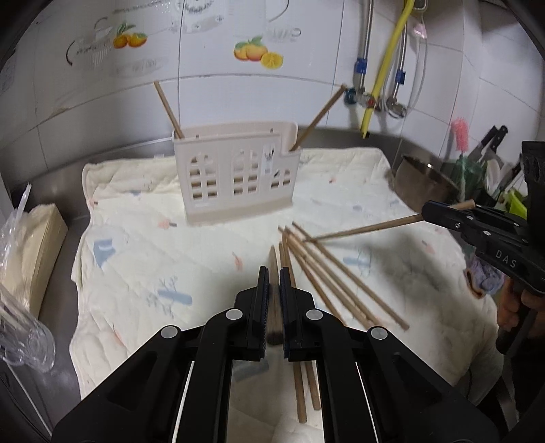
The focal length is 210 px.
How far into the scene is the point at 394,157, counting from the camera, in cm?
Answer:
59.6 centimetres
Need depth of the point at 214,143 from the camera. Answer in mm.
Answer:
246 millimetres
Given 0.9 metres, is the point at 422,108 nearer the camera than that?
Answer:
yep
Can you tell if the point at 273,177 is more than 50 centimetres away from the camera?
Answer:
nope
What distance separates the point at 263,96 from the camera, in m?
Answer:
0.365 metres
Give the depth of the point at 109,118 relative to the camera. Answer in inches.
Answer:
10.2 inches
